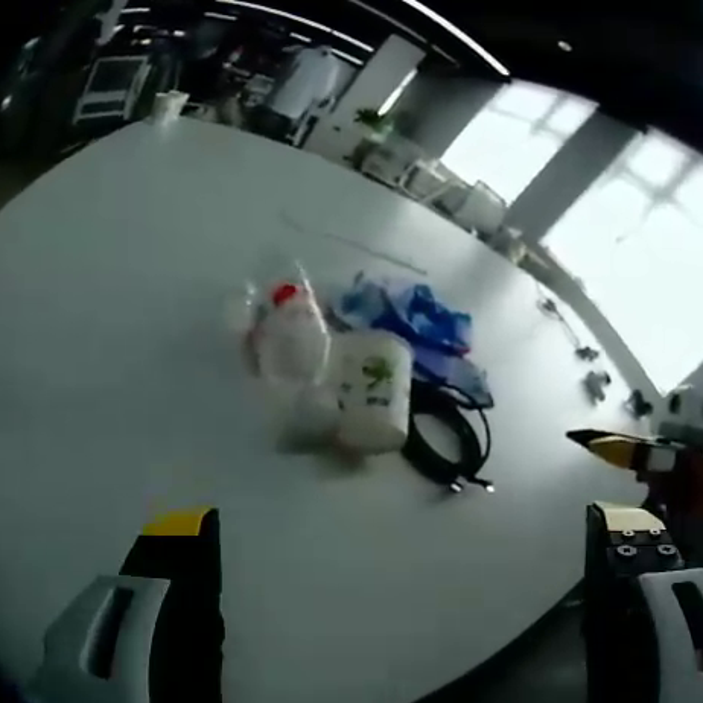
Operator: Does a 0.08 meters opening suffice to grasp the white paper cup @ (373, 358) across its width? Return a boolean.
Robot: true
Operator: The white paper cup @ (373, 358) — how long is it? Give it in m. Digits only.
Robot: 0.095
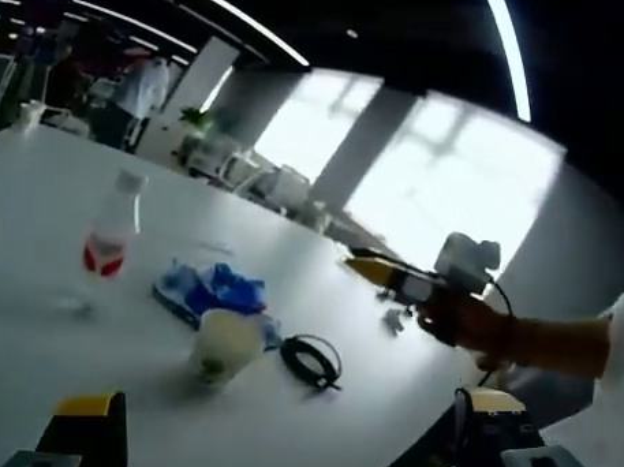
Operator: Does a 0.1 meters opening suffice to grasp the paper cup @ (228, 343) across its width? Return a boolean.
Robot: true
